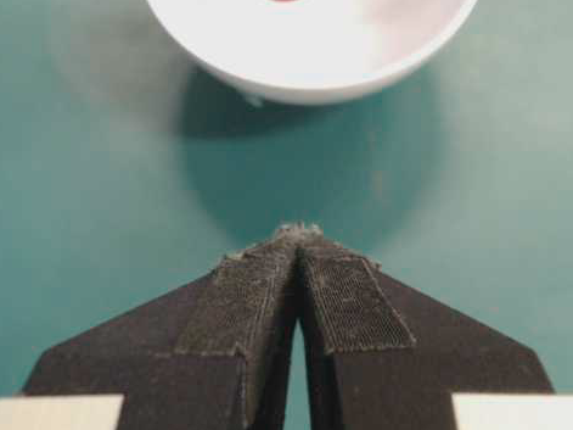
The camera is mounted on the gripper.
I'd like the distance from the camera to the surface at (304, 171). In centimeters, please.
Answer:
32 centimeters.
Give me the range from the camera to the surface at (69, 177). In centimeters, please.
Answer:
32 centimeters.
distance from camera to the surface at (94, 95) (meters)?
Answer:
0.35 meters.
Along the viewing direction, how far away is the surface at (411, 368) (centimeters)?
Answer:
8 centimeters.
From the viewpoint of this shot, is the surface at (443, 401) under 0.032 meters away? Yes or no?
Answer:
No.
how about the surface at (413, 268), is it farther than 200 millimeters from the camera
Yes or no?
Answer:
Yes.
